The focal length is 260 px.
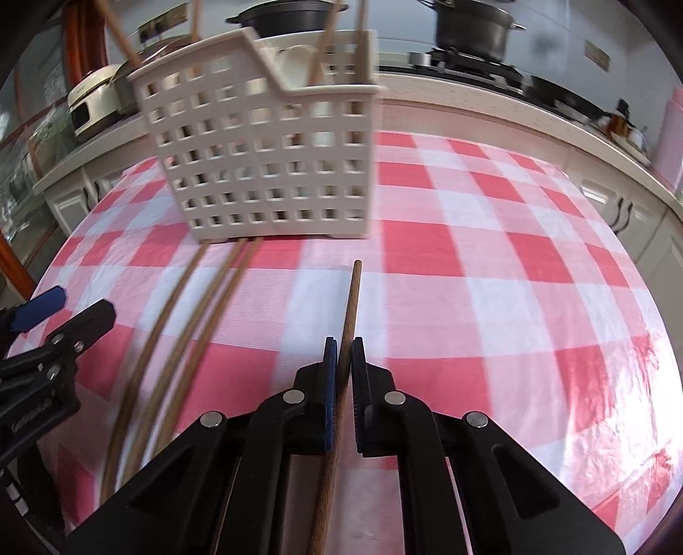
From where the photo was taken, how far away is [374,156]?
0.454ft

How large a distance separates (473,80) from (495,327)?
1.800 ft

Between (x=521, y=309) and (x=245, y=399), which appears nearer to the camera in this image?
(x=245, y=399)

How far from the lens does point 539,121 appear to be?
283 millimetres

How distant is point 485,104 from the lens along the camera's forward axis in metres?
0.29

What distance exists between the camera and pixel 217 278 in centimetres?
16.7

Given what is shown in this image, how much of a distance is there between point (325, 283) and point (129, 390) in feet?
0.48

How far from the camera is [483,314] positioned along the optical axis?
147mm

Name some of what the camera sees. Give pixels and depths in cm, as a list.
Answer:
- checked worktop [490,265]: 17.4 cm

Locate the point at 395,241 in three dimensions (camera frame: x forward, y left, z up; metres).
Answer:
(0.189, -0.038, 0.030)

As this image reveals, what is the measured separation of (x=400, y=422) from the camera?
0.07 m

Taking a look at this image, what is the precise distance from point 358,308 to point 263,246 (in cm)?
8.8

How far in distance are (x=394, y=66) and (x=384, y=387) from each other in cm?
50.5

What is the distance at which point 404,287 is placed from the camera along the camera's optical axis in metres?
0.16

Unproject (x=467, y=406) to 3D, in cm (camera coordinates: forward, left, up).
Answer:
(11.2, -6.3, -6.3)

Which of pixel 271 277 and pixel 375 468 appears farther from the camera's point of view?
pixel 271 277

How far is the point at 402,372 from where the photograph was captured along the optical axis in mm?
127
